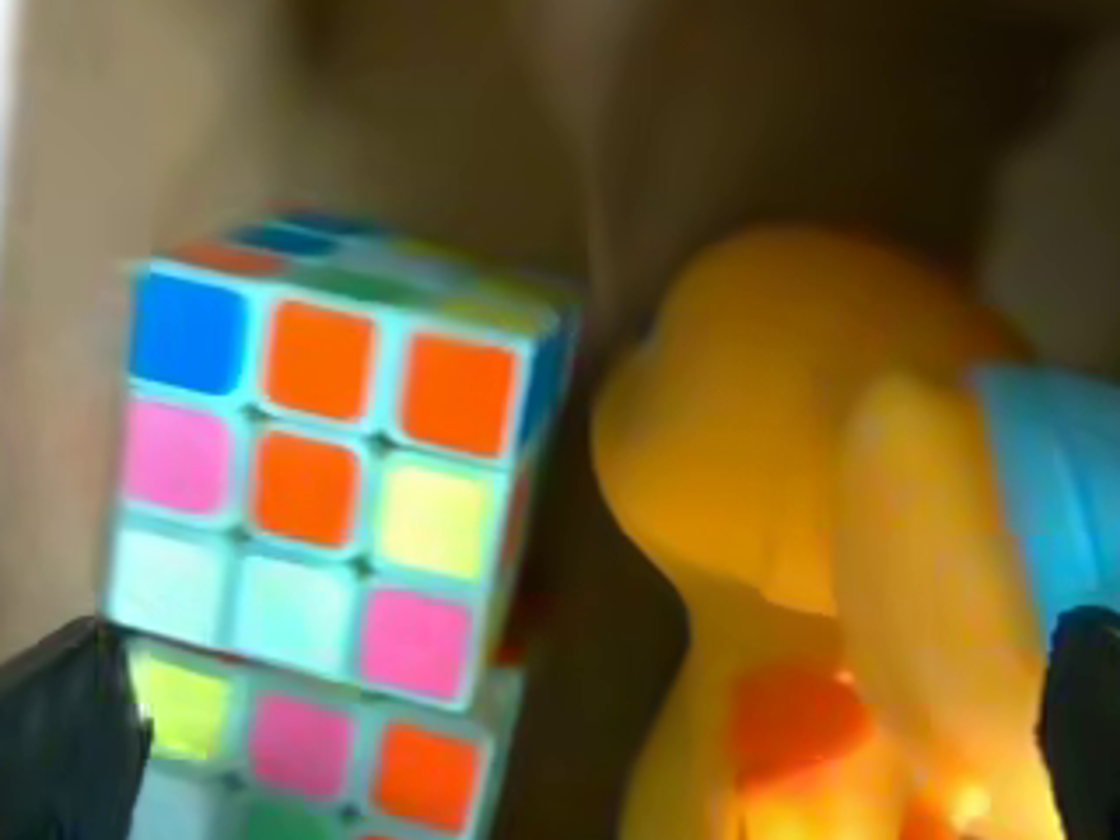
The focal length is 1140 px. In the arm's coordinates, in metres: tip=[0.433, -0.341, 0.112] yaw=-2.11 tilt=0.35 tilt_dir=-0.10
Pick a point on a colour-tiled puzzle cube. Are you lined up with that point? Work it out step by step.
Colour-tiled puzzle cube: pixel (355, 358)
Spot straight below the gripper: (663, 455)
Error right in the picture ≈ -0.042 m
Error up in the picture ≈ 0.013 m
Picture right, in the arm's axes = (cos(yaw), sin(yaw)) = (cos(-2.11), sin(-2.11)) = (-0.513, -0.858)
Picture up, in the arm's axes = (-sin(yaw), cos(yaw)) = (0.858, -0.513)
Move = error right × picture right + error up × picture up = -0.042 × (-0.513, -0.858) + 0.013 × (0.858, -0.513) = (0.033, 0.029) m
Goal = tip + move = (0.433, -0.341) + (0.033, 0.029) = (0.466, -0.312) m
Distance to move = √(0.033² + 0.029²) = 0.044 m
Lined up (within 0.02 m)? 0.044 ≥ 0.02, so no
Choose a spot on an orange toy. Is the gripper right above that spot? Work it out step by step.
Orange toy: pixel (775, 813)
Spot straight below the gripper: (663, 455)
Error right in the picture ≈ 0.016 m
Error up in the picture ≈ -0.039 m
Picture right, in the arm's axes = (cos(yaw), sin(yaw)) = (cos(-2.11), sin(-2.11)) = (-0.513, -0.858)
Picture up, in the arm's axes = (-sin(yaw), cos(yaw)) = (0.858, -0.513)
Move = error right × picture right + error up × picture up = 0.016 × (-0.513, -0.858) + (-0.039) × (0.858, -0.513) = (-0.042, 0.006) m
Goal = tip + move = (0.433, -0.341) + (-0.042, 0.006) = (0.391, -0.335) m
Distance to move = √((-0.042)² + 0.006²) = 0.042 m
Lined up (within 0.02 m)? 0.042 ≥ 0.02, so no
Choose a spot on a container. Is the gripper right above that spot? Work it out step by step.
Container: pixel (565, 12)
Spot straight below the gripper: (663, 455)
Error right in the picture ≈ -0.023 m
Error up in the picture ≈ 0.064 m
Picture right, in the arm's axes = (cos(yaw), sin(yaw)) = (cos(-2.11), sin(-2.11)) = (-0.513, -0.858)
Picture up, in the arm's axes = (-sin(yaw), cos(yaw)) = (0.858, -0.513)
Move = error right × picture right + error up × picture up = -0.023 × (-0.513, -0.858) + 0.064 × (0.858, -0.513) = (0.067, -0.013) m
Goal = tip + move = (0.433, -0.341) + (0.067, -0.013) = (0.500, -0.354) m
Distance to move = √(0.067² + (-0.013)²) = 0.068 m
Lined up (within 0.02 m)? 0.068 ≥ 0.02, so no
